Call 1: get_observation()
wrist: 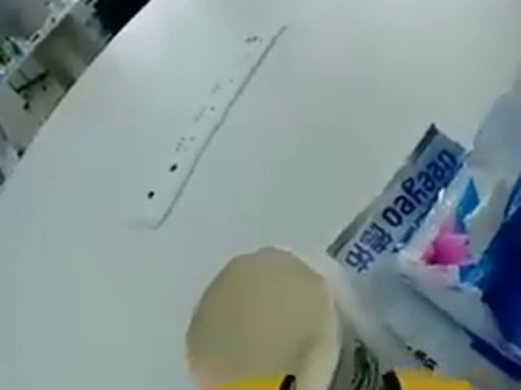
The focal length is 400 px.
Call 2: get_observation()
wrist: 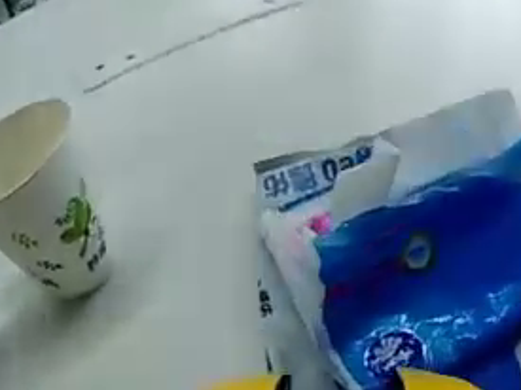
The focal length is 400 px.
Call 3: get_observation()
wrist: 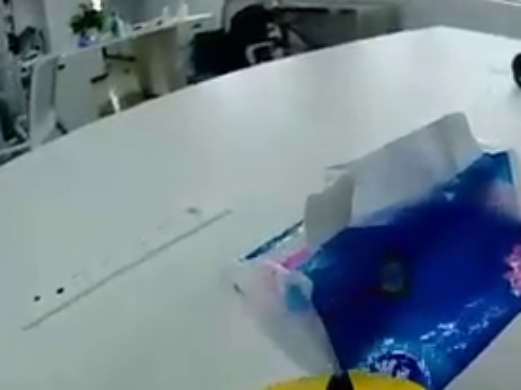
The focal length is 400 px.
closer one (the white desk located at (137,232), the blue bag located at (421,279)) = blue bag
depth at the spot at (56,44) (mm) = 4613
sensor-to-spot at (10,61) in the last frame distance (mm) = 2060
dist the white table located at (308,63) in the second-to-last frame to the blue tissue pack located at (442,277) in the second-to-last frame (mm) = 244
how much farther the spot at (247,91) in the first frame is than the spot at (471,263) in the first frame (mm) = 268
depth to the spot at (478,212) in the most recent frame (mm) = 158
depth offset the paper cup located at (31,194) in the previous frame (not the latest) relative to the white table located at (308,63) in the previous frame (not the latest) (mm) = -198
